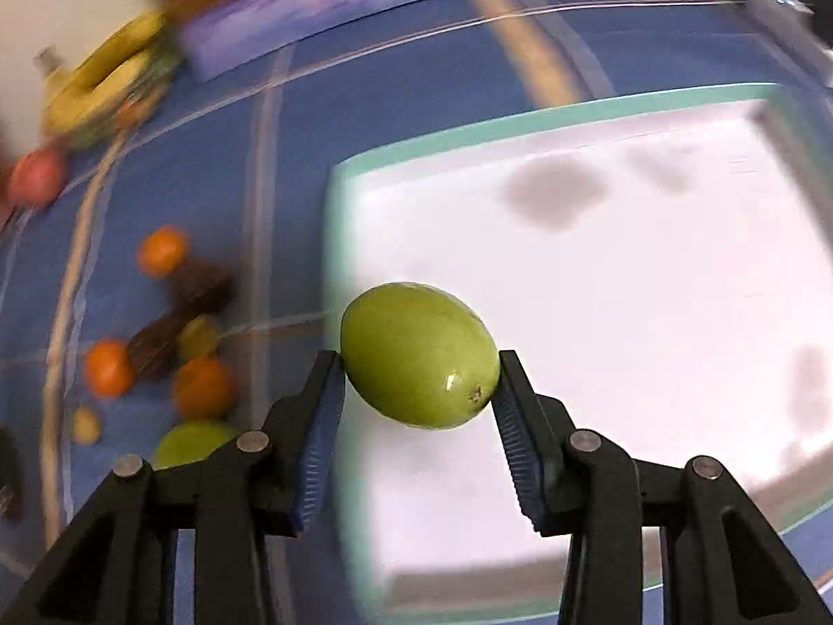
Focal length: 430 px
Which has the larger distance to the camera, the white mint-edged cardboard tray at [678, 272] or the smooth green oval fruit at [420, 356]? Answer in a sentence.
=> Of the white mint-edged cardboard tray at [678, 272] and the smooth green oval fruit at [420, 356], the one with the larger depth is the white mint-edged cardboard tray.
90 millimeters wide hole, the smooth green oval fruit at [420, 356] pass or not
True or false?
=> true
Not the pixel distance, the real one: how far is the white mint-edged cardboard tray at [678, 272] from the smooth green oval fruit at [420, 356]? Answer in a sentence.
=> The white mint-edged cardboard tray at [678, 272] and the smooth green oval fruit at [420, 356] sit about 158 millimeters from each other.
